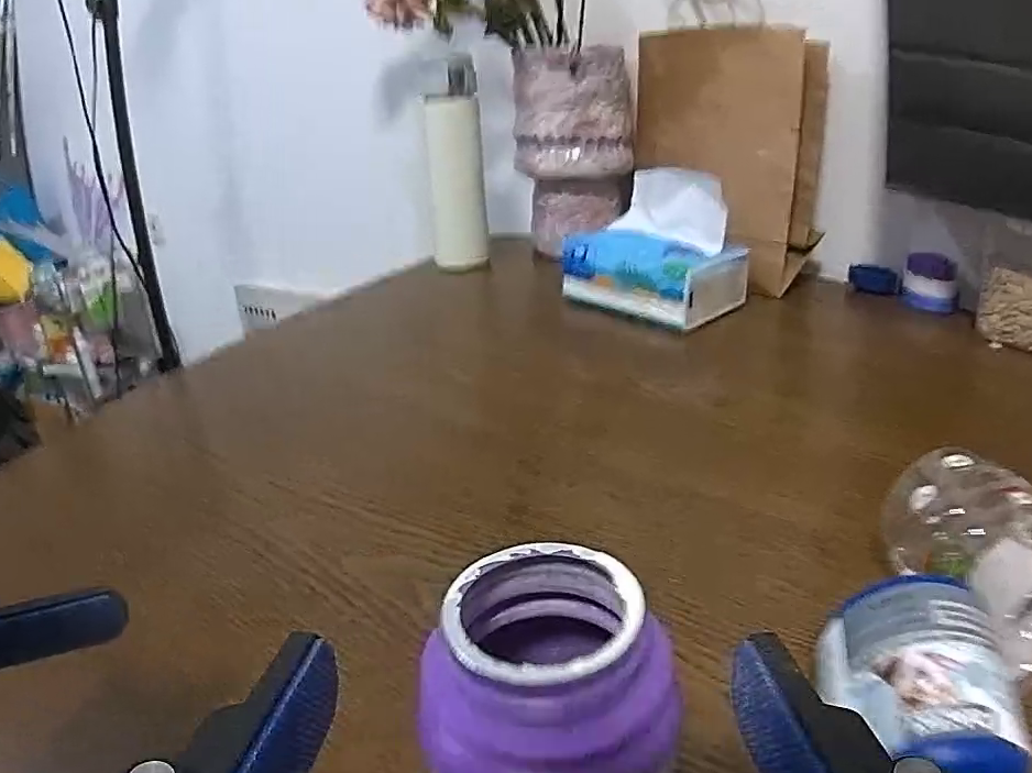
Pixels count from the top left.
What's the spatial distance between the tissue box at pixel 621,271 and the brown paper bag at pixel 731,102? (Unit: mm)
224 mm
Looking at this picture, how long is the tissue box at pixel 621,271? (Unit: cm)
16.0 cm
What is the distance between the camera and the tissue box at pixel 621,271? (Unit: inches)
21.0 in
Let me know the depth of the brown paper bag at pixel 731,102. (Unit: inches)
22.2 in
